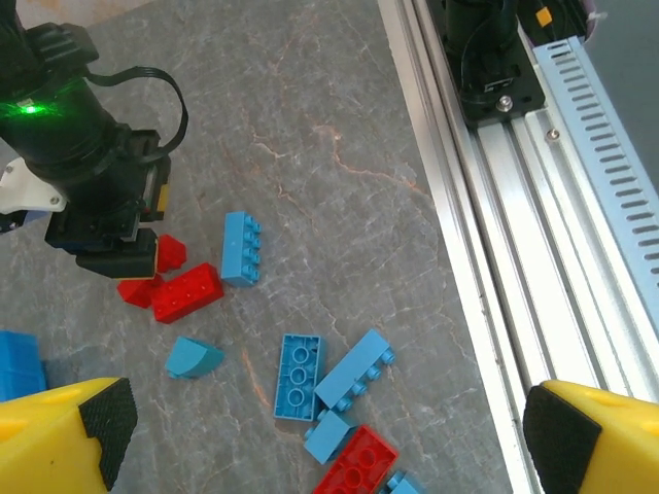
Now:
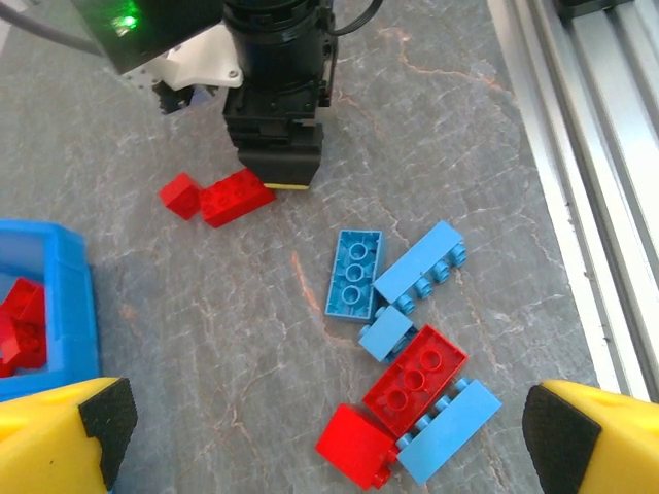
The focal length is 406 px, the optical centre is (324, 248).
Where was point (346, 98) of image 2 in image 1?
[285, 194]
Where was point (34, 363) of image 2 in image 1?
out of view
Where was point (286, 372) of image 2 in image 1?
[241, 467]
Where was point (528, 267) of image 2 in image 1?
[448, 363]
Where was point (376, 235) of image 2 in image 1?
[315, 339]
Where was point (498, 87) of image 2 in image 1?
[419, 191]
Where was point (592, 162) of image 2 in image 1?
[497, 264]
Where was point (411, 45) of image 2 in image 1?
[342, 144]
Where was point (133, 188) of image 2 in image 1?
[84, 280]
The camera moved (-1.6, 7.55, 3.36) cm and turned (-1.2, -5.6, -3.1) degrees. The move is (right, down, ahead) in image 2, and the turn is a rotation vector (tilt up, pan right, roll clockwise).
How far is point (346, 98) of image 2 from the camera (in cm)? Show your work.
Same point in image 1: (285, 194)
Lens distortion: small
Corrected for the turn = (285, 194) rotated by (1.2, 5.6, 3.1) degrees = (328, 185)
Parallax in y = 185 - 98 = 87 px
Pixels from centre = 185 - 248 = -63 px
Depth = (focal length * move down - pixels from centre * move ahead) / parallax = (406 * 7.55 - (-63) * 3.36) / 87 = (3065.3 - (-211.68)) / 87 = 3276.98 / 87 = 37.7 cm
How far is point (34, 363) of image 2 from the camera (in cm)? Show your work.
Same point in image 1: out of view, so can't triangulate
Depth ≈ 36.8 cm
